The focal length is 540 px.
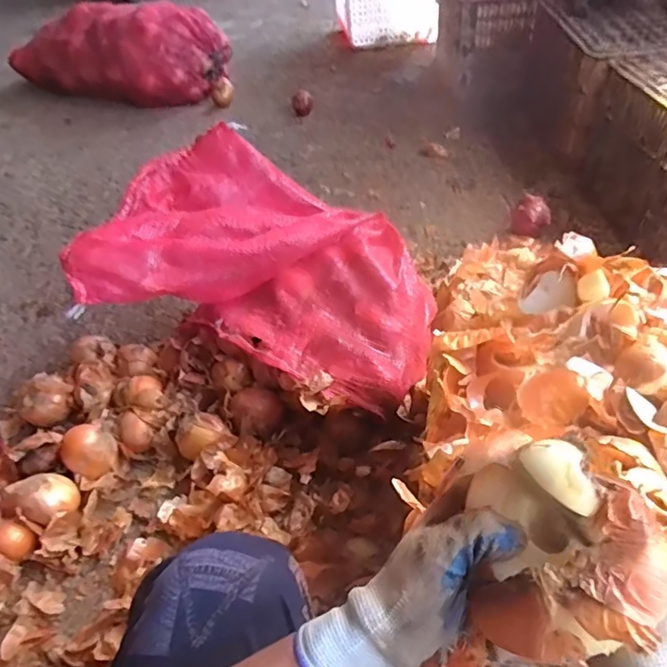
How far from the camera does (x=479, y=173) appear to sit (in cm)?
160.6

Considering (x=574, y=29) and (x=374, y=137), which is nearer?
(x=574, y=29)

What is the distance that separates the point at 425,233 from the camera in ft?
4.597

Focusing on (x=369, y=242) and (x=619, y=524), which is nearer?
(x=619, y=524)

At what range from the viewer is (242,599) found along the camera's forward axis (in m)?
0.349

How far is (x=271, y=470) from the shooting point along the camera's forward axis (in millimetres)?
809

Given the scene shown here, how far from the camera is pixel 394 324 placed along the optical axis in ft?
2.909

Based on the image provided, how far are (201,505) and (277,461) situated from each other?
13.5 centimetres

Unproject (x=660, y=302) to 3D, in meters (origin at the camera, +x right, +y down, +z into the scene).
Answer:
(0.383, -0.033, 0.619)

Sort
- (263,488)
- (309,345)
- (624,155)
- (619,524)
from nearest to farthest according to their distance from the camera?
(619,524), (263,488), (309,345), (624,155)

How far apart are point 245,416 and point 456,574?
662 millimetres

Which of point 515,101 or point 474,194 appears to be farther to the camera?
point 515,101

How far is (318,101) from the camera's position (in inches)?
83.94

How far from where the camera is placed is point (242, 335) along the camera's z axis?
90.9 centimetres

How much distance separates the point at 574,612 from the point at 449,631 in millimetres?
92

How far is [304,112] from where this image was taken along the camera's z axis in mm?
2011

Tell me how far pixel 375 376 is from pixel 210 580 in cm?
49.5

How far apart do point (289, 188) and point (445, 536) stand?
893 millimetres

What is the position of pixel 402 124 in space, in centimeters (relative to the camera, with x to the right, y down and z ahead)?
(23.8, -66.1, 189.9)

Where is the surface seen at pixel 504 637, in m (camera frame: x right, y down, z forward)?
(0.086, 0.153, 0.246)

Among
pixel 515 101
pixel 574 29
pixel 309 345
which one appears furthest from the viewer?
pixel 515 101

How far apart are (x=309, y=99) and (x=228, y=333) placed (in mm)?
1357

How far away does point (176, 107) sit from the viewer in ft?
7.256
